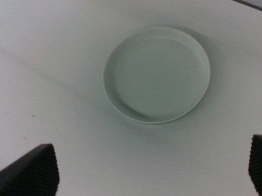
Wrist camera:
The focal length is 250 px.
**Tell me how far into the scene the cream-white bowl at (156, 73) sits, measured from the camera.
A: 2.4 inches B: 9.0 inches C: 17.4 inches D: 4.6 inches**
C

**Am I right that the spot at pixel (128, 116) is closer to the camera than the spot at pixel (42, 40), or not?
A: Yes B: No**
A

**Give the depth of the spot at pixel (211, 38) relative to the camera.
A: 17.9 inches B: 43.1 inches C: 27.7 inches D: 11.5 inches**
A

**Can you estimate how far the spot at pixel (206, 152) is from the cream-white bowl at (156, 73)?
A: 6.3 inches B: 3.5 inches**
A

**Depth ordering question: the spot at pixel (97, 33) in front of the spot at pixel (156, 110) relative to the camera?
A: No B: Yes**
A

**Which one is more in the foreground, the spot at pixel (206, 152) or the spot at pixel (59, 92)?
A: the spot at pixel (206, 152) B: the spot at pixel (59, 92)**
A

